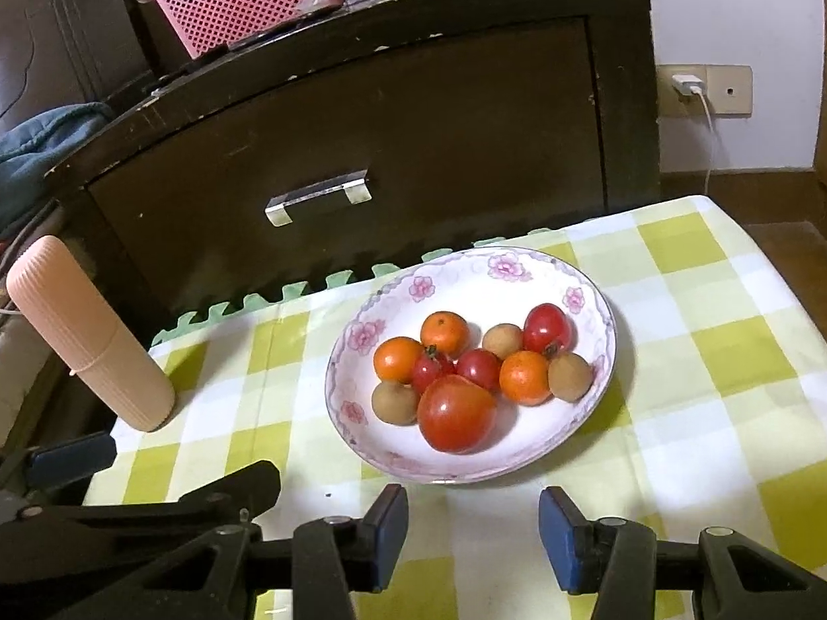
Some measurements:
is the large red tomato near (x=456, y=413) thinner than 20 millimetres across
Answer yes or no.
no
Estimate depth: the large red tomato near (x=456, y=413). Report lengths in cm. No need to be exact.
26 centimetres
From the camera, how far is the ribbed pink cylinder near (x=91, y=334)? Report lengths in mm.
282 millimetres
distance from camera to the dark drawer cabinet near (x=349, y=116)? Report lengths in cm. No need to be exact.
32 centimetres
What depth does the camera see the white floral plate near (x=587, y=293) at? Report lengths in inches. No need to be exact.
12 inches
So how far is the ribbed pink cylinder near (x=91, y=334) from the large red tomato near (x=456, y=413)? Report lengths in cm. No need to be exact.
28 centimetres
